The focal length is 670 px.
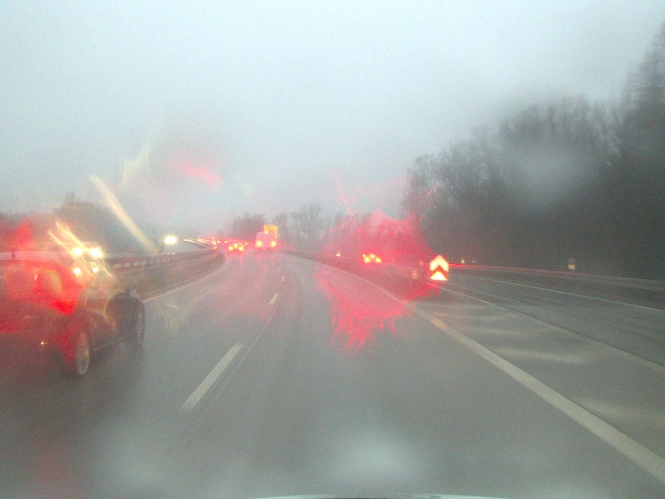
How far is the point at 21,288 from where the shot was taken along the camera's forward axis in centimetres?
646

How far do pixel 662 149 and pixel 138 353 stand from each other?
101 feet

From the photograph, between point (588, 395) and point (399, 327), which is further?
point (399, 327)

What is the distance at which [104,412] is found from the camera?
6450mm

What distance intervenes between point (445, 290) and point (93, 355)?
14.3 meters

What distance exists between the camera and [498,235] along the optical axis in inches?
821

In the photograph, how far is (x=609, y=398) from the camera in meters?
6.62

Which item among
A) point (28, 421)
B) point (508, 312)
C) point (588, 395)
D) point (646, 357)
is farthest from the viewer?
point (508, 312)

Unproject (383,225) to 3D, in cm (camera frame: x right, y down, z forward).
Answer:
(161, -72, 2117)

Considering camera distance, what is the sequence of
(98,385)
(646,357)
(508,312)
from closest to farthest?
(98,385) → (646,357) → (508,312)

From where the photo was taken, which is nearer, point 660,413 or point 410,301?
point 660,413

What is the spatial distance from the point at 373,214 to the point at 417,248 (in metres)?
1.75

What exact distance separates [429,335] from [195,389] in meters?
14.5

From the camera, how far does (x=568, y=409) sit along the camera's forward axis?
6.35 meters

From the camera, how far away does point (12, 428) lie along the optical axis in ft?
19.4

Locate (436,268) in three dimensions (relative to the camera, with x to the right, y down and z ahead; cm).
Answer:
(327, 56, 2102)

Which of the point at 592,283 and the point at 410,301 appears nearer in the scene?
the point at 410,301

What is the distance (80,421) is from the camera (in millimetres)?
5986

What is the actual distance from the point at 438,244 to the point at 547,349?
37.8 ft

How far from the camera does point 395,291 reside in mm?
21148

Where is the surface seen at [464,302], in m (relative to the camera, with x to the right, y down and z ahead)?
(4.14, 1.57, 20.89)

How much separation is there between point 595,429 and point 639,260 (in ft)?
92.6

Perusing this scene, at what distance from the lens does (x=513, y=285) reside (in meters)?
20.5
